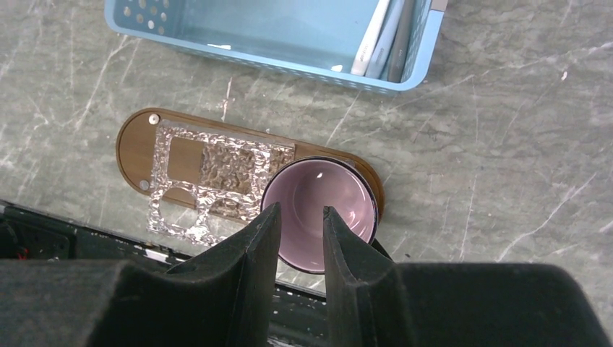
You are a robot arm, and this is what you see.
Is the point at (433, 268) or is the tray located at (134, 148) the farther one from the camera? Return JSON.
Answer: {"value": "tray located at (134, 148)"}
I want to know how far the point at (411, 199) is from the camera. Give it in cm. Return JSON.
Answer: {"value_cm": 33.3}
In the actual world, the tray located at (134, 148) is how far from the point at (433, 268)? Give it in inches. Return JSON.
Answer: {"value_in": 15.4}
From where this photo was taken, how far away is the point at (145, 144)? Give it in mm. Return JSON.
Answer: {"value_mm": 353}
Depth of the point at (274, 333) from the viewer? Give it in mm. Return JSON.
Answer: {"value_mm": 364}
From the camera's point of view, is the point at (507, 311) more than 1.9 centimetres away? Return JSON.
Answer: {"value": true}
